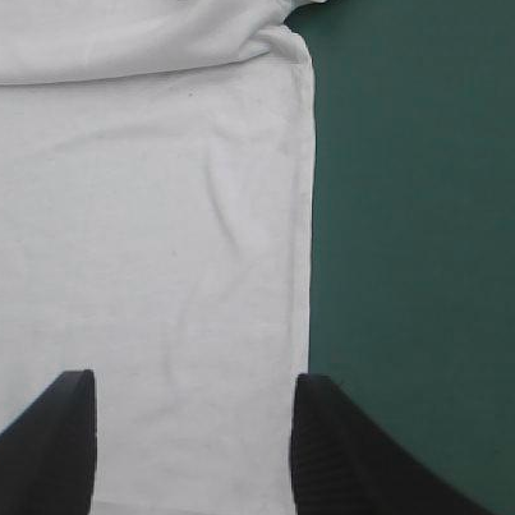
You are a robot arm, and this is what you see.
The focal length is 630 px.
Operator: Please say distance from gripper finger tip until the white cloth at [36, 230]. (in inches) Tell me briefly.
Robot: Looks like 13.5 inches.
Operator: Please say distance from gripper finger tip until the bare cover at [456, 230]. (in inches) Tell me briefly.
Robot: Looks like 12.4 inches.
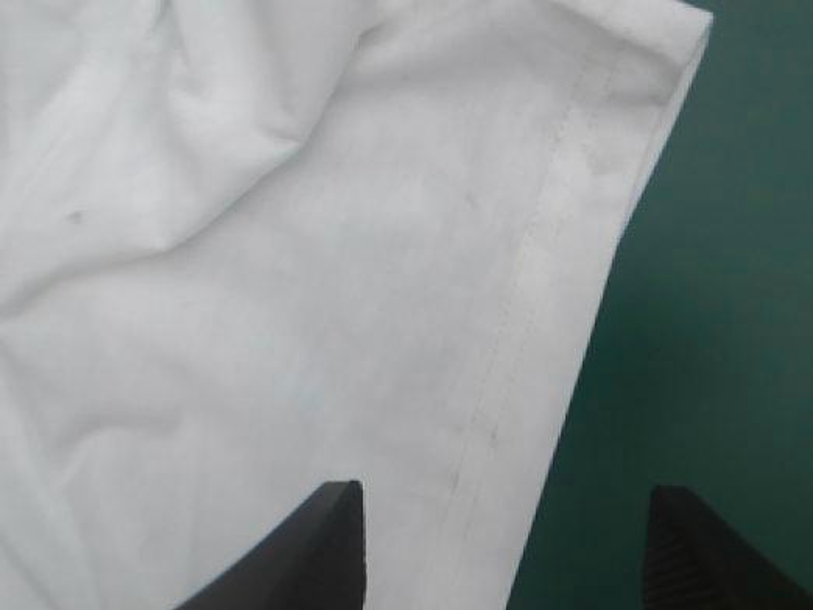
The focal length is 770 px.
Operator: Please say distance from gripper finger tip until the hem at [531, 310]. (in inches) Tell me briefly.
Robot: Looks like 3.0 inches.
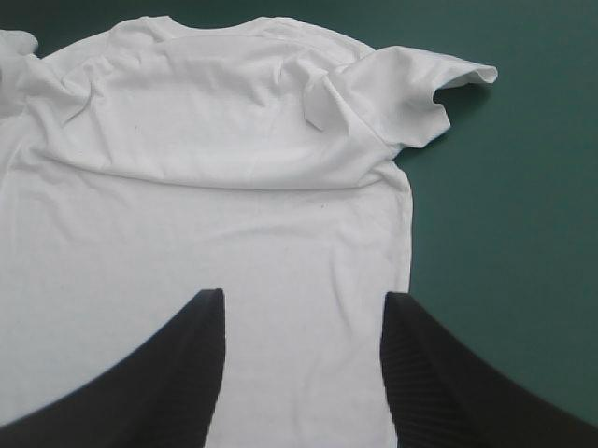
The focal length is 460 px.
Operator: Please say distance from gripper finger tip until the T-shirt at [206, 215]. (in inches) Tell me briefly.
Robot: Looks like 15.1 inches.
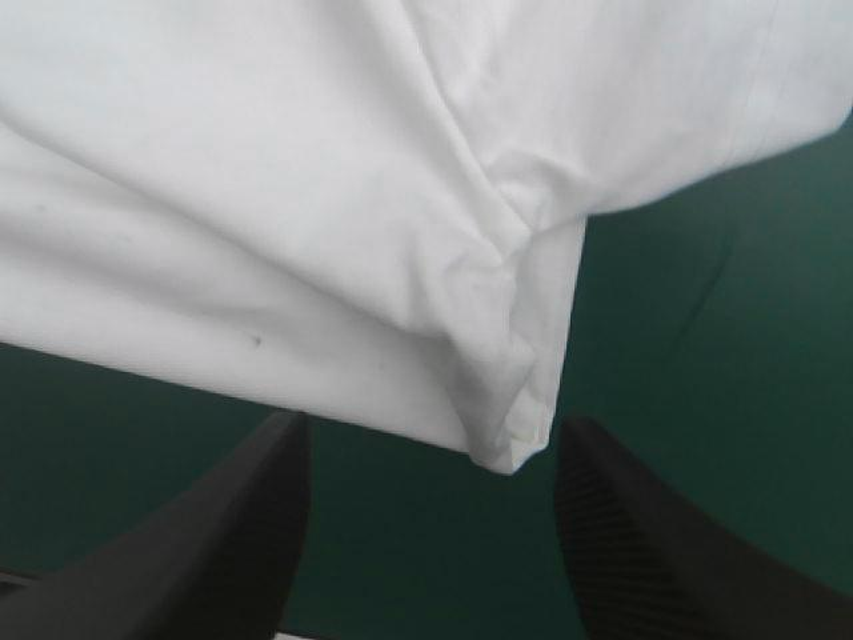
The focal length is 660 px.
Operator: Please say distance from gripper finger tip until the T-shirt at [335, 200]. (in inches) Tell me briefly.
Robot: Looks like 3.0 inches.
